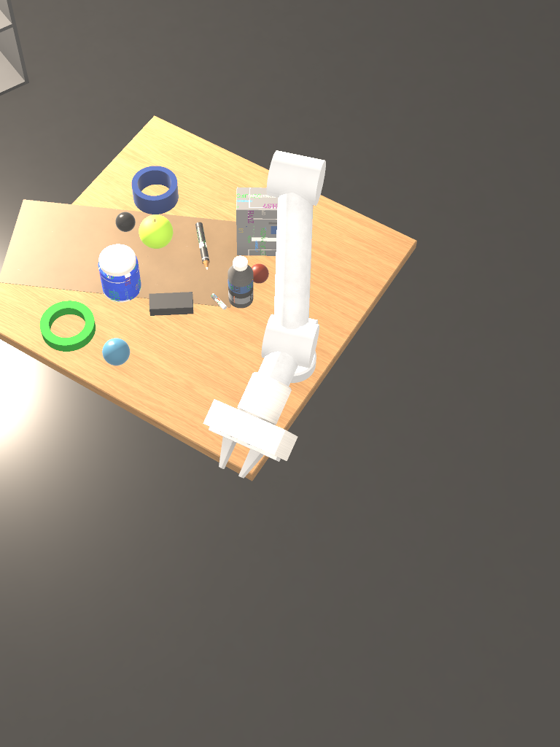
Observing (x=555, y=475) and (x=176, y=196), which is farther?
(x=555, y=475)

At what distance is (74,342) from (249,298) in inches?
14.89

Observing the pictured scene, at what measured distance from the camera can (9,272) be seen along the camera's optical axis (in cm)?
249.0

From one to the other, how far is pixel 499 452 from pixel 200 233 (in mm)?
1021

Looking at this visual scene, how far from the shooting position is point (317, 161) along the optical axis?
1.801m

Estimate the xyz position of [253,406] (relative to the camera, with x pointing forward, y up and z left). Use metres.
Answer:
(1.827, -0.053, 0.043)

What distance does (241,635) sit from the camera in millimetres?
2722

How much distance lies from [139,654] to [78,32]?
214.1cm

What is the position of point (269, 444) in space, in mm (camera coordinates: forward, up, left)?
(1807, -112, 17)

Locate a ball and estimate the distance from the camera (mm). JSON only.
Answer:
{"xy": [125, 222], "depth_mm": 2521}

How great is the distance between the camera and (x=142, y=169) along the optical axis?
8.499 feet

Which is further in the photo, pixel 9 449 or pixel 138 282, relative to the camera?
pixel 9 449

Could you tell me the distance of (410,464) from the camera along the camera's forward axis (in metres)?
2.973

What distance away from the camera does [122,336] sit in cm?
240.8

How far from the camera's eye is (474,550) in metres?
2.848

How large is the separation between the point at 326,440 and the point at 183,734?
0.834 metres

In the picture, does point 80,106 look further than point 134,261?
Yes

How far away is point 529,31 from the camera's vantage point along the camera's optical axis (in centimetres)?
385.2
